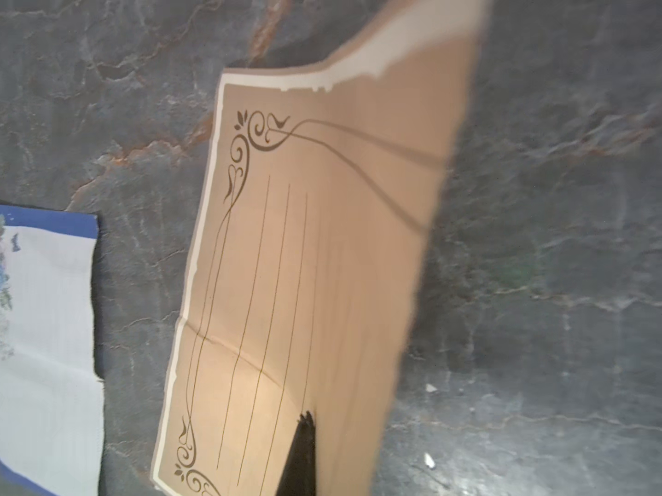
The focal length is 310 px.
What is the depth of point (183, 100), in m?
0.126
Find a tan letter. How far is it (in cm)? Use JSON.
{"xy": [305, 249], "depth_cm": 11.2}
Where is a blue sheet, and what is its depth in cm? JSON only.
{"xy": [42, 334], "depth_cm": 17.9}
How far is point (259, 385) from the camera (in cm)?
12.5
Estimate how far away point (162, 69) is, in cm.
12.8
